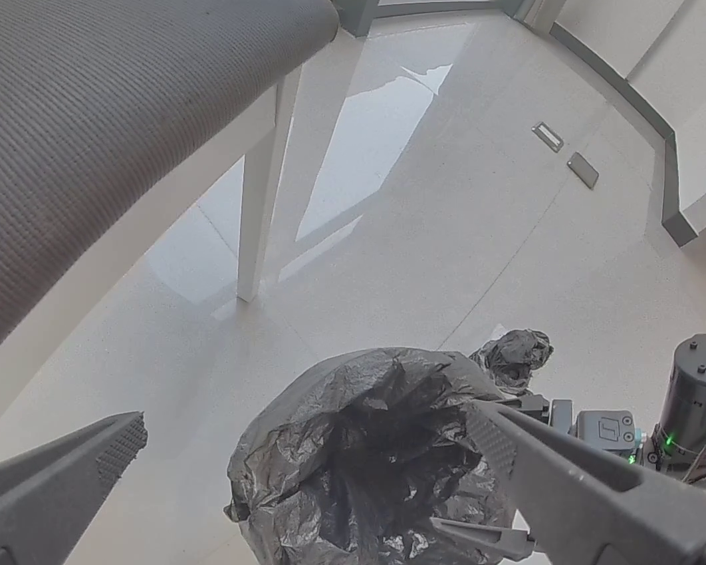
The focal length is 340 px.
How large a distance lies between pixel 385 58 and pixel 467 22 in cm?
84.0

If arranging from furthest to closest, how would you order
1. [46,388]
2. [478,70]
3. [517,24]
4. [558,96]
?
[517,24], [558,96], [478,70], [46,388]

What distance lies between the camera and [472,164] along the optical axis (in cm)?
85.4

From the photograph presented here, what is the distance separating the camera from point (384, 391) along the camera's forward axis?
303 mm

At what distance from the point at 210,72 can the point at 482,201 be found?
31.41 inches

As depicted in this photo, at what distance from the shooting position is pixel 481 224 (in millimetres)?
766

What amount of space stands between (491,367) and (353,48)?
0.970 metres

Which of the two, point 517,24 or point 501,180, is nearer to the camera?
point 501,180

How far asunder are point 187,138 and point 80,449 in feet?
0.311

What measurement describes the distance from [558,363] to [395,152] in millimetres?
584

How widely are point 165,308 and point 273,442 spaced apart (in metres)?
0.331

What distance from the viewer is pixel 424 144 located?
0.825 meters

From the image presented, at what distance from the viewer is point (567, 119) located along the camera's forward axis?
4.009 feet

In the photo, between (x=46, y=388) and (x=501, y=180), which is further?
(x=501, y=180)

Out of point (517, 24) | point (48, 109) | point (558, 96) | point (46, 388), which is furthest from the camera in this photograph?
point (517, 24)

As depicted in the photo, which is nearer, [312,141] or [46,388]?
[46,388]

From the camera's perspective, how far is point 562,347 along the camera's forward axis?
0.697 meters

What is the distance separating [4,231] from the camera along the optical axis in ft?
0.185

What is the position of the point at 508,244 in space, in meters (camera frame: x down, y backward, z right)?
(-0.080, -0.769, 0.359)

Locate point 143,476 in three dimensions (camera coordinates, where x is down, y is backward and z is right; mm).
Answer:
(269, -377, -265)

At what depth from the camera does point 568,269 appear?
0.806 m

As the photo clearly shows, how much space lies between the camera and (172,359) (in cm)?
44.9

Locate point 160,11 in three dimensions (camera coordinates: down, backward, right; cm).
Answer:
(-10.5, -9.5, -7.1)
